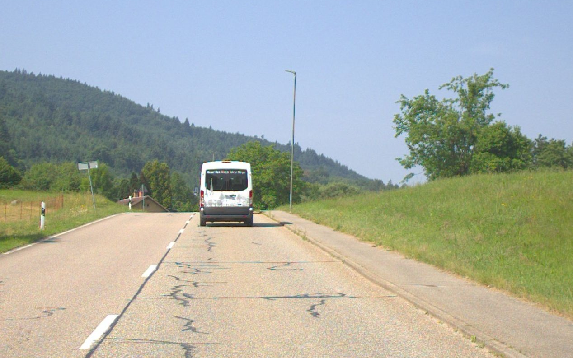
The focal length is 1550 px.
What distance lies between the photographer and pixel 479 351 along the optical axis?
49.2ft

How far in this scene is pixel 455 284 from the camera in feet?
79.2

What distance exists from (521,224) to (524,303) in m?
10.8

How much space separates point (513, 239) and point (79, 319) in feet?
41.2

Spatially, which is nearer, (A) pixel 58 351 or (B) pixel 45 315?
(A) pixel 58 351

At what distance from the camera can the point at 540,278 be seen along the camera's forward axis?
883 inches

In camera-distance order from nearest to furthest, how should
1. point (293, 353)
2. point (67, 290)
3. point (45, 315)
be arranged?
1. point (293, 353)
2. point (45, 315)
3. point (67, 290)

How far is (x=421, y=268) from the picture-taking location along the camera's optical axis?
28097 mm

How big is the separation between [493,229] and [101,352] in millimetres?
17114

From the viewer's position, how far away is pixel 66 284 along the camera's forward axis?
24968 millimetres

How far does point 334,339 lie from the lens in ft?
52.6

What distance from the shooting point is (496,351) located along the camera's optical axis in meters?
14.8

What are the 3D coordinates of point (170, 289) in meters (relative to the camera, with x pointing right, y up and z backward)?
(-1.79, -1.69, -23.75)

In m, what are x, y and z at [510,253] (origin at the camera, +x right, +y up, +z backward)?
(3.88, -1.29, -26.96)

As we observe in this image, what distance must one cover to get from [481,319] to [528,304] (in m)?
2.66

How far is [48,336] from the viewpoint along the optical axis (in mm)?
16348

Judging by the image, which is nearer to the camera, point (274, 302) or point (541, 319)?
point (541, 319)

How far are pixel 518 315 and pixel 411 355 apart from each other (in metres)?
4.29

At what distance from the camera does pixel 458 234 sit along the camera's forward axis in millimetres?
33594

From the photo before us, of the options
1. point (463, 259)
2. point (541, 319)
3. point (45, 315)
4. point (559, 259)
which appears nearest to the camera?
point (541, 319)

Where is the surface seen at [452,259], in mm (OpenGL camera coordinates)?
(3023, -1455, -28265)

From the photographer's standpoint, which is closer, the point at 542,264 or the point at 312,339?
the point at 312,339

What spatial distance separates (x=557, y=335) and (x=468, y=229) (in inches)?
693
